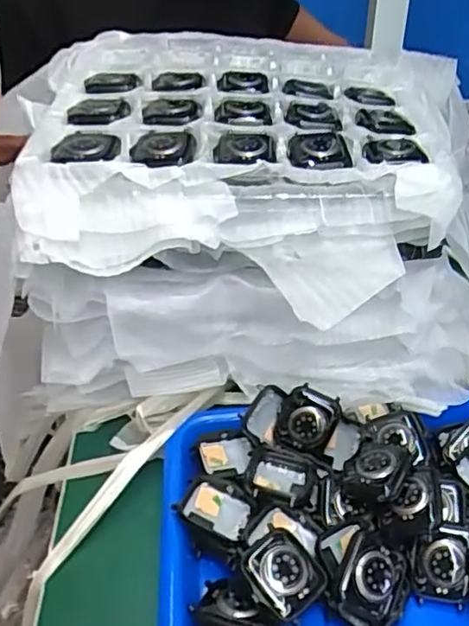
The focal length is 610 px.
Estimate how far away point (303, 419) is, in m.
0.401
